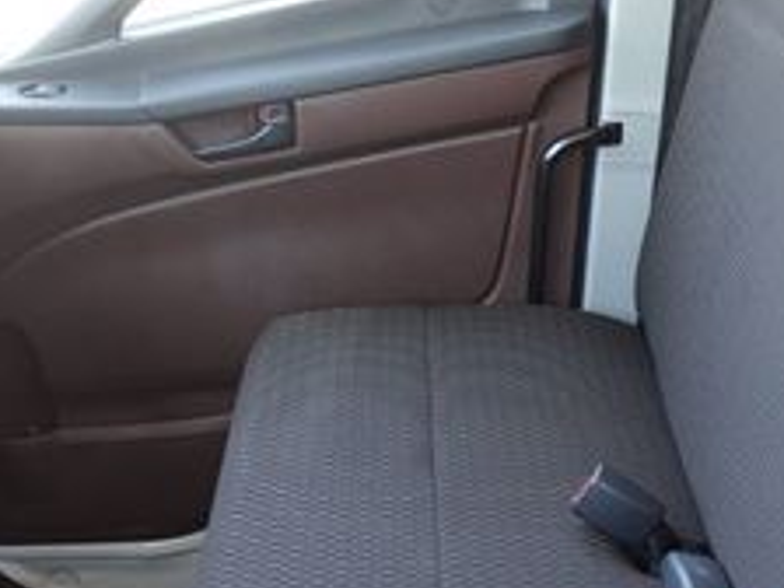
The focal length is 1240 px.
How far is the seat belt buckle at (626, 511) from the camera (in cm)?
115.6
